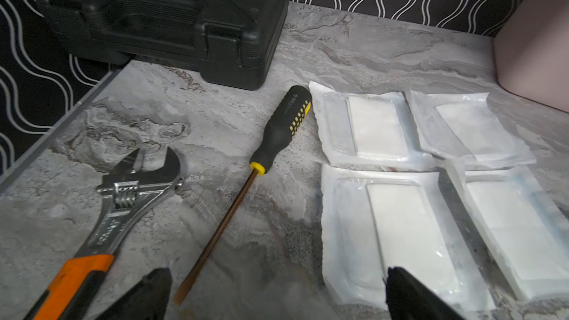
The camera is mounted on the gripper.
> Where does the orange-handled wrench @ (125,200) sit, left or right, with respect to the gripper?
Left.
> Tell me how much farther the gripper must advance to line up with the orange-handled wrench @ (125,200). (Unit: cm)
7.5 centimetres.
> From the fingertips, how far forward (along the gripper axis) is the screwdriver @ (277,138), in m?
0.120 metres.
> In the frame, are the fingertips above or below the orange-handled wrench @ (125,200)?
Below.
